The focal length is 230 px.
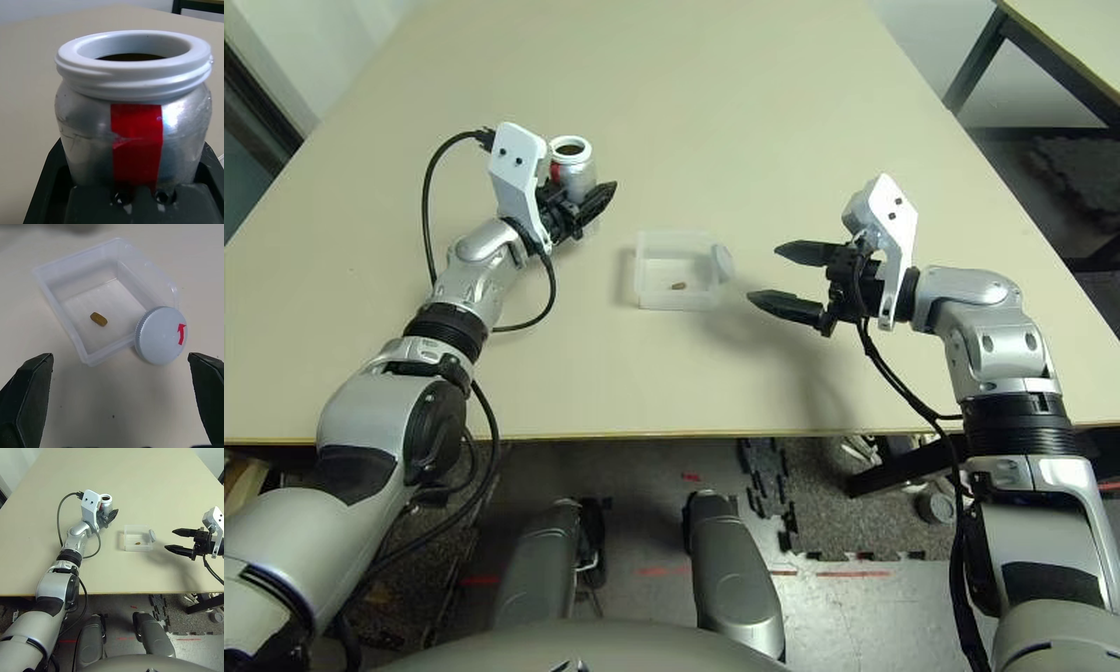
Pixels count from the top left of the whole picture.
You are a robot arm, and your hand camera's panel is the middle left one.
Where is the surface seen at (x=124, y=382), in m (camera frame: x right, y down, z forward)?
(0.011, 0.042, 0.209)

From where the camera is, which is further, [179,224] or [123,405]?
[179,224]

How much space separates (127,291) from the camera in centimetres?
27.6

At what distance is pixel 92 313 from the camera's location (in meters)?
0.247

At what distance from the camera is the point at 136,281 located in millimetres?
267

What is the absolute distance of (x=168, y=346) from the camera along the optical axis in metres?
0.200

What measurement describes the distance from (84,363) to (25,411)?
0.465 ft

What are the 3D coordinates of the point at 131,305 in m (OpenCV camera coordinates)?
(0.020, -0.034, 0.262)

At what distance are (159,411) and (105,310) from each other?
0.393 feet

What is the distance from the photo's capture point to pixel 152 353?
198 mm

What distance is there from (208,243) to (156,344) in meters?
0.209

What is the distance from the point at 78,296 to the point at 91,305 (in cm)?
2.1

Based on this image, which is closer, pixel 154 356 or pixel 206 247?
pixel 154 356

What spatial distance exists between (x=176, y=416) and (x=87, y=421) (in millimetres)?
73

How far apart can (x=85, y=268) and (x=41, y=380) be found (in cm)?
19.4

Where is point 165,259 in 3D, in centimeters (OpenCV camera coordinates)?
(6.8, -9.8, 30.8)

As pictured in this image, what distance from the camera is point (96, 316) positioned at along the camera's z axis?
23.9 cm

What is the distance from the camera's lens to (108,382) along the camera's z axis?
0.210m

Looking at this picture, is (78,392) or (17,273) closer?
(78,392)

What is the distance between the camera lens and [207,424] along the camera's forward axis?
10.0 cm

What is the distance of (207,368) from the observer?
0.104 meters
